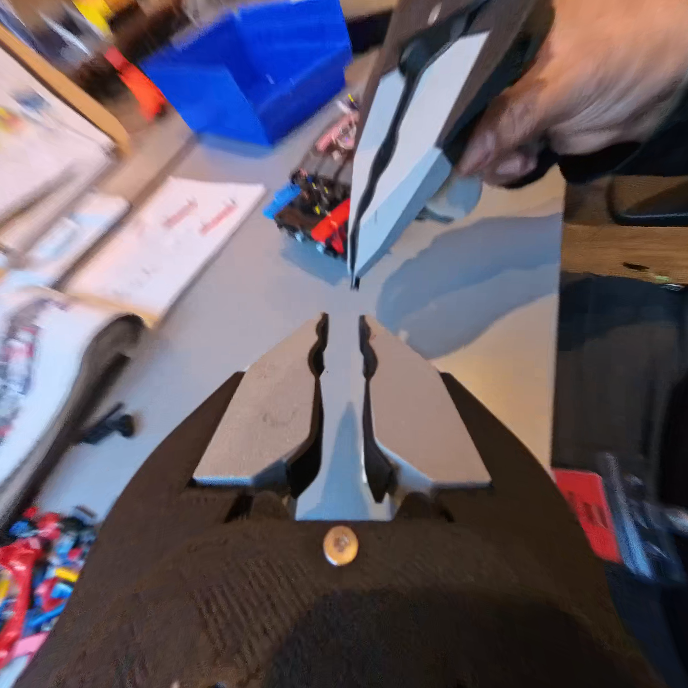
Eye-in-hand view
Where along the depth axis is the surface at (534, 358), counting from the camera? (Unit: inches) 7.6in
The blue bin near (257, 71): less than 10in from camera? No
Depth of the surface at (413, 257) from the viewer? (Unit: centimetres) 26.4cm
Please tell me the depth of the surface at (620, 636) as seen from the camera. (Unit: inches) 1.7in
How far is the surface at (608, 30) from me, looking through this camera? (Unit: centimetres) 11.9cm
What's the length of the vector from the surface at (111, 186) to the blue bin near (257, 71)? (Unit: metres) 0.375m
